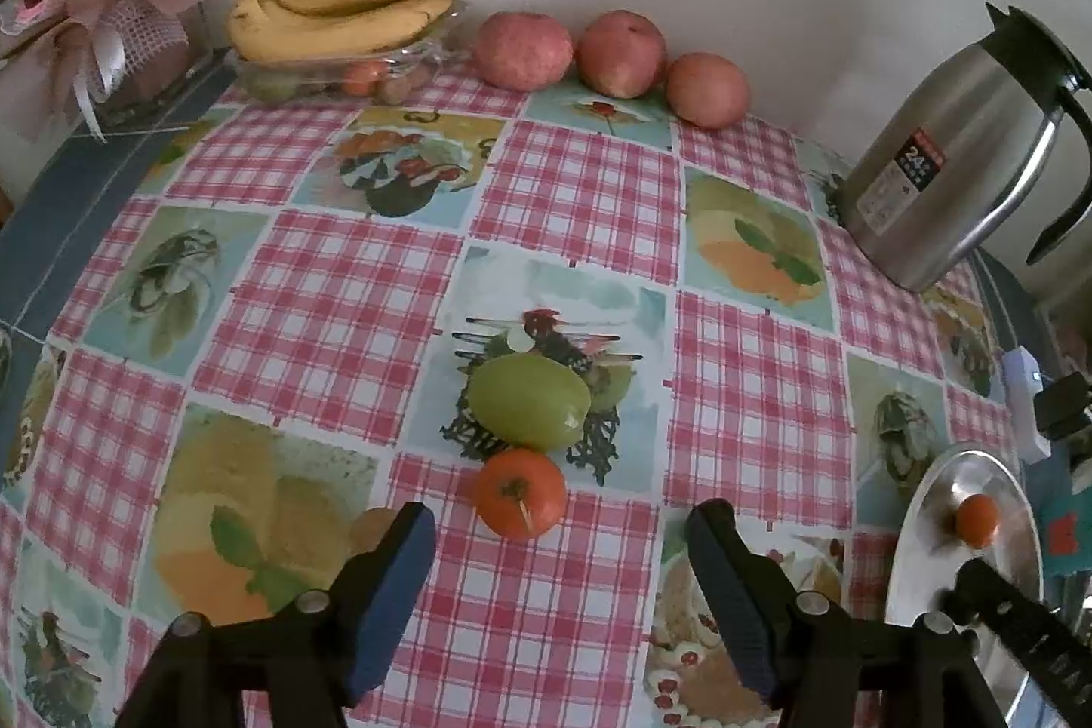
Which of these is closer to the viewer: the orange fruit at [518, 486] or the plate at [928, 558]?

The closer one is the orange fruit.

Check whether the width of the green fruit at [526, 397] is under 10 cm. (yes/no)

Yes.

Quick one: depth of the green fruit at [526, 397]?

It's 18.3 cm away.

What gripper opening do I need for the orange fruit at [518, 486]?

About 3.6 cm across.

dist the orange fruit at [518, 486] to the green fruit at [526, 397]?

About 3.6 cm apart.

